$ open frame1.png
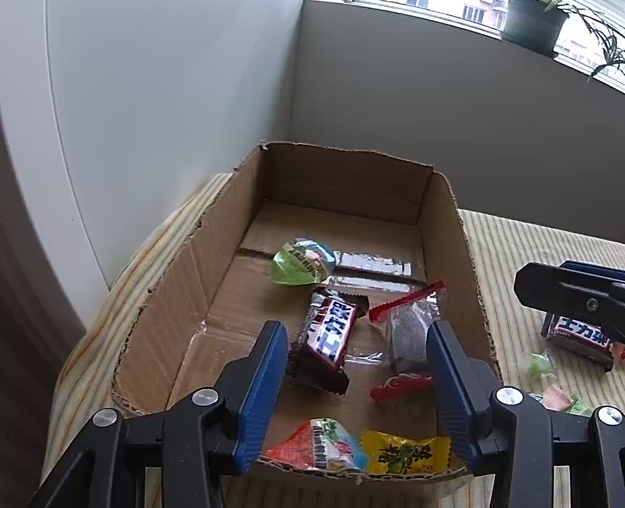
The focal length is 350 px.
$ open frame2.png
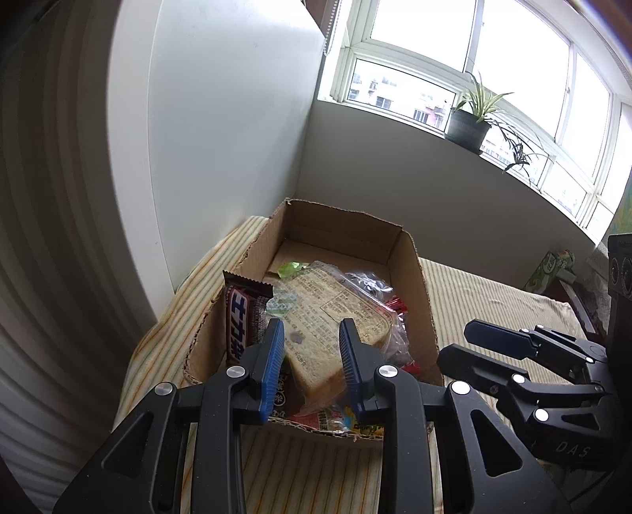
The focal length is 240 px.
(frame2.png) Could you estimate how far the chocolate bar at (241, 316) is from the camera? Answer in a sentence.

The chocolate bar at (241, 316) sits 16.2 centimeters from the camera.

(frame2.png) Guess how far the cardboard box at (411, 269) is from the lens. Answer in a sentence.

The distance from the camera to the cardboard box at (411, 269) is 25.7 centimeters.

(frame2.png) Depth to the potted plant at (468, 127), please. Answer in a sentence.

Along the camera's viewing axis, the potted plant at (468, 127) is 54.3 centimeters out.

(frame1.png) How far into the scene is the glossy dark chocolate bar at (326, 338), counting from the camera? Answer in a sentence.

Judging by eye, the glossy dark chocolate bar at (326, 338) is 19.2 centimeters from the camera.

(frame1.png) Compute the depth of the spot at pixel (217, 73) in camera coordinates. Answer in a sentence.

The estimated depth of the spot at pixel (217, 73) from the camera is 33.5 centimeters.

